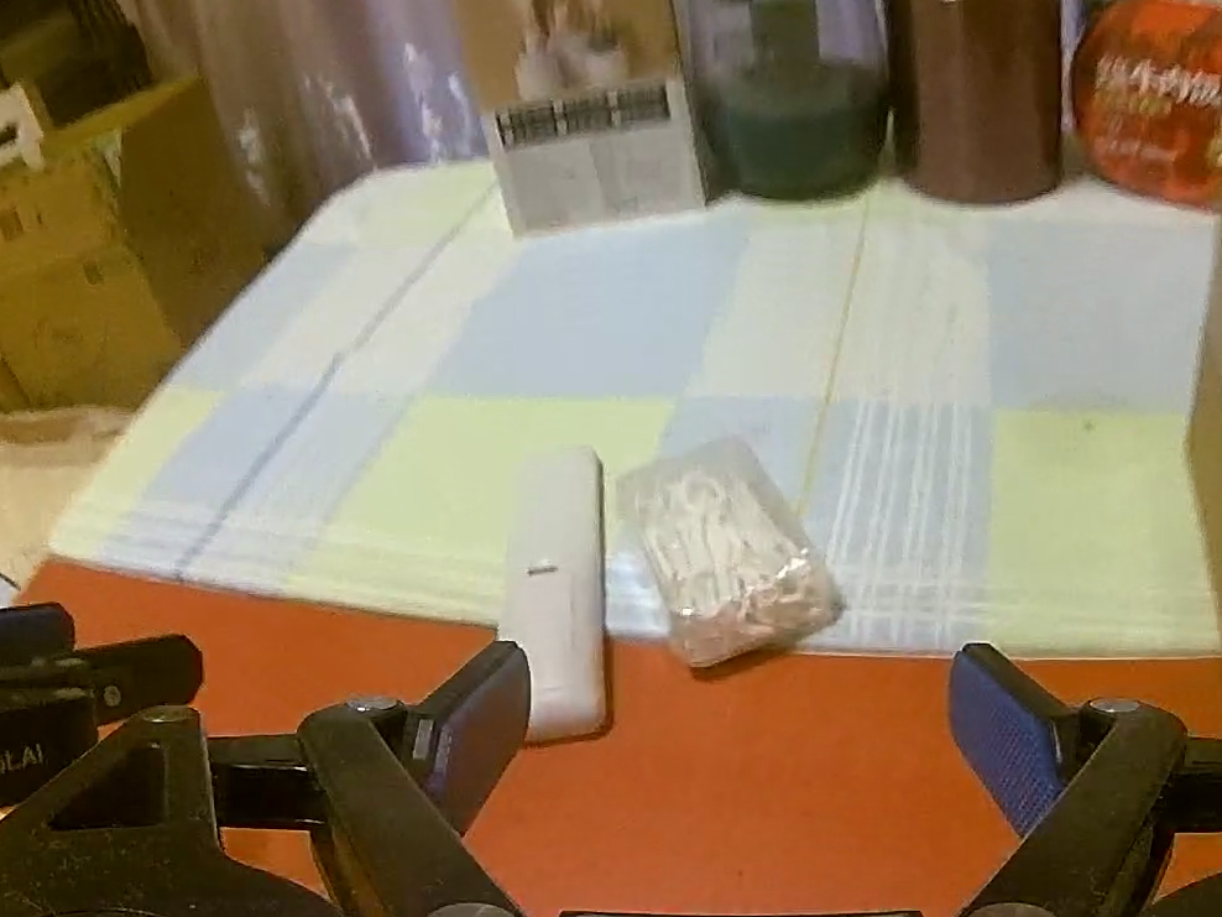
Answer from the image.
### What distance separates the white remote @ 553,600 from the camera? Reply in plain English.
Along the camera's viewing axis, the white remote @ 553,600 is 33.1 centimeters out.

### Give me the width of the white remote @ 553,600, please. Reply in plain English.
To grasp the white remote @ 553,600, the gripper must open about 3.7 centimeters.

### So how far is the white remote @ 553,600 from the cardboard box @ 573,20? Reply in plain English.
The 3D distance between the white remote @ 553,600 and the cardboard box @ 573,20 comes to 35.1 centimeters.

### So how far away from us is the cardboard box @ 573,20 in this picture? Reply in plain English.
The cardboard box @ 573,20 appears at a camera distance of 50.1 centimeters.

